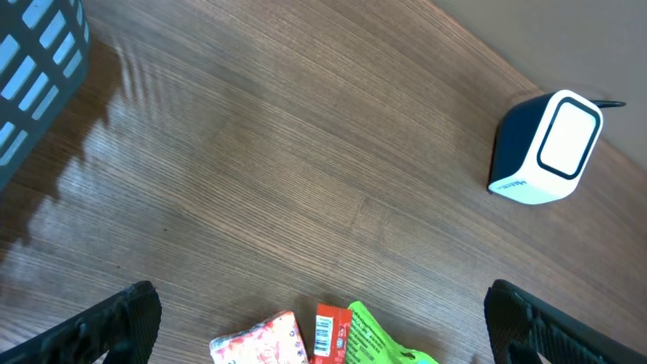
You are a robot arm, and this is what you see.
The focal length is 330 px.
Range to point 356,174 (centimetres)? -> 36.1 cm
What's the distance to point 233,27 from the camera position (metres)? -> 0.335 m
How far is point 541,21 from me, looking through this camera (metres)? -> 0.404 m
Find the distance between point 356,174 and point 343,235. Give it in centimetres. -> 6.8 cm
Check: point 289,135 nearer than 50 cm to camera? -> Yep
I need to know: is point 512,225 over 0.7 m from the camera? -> Nope
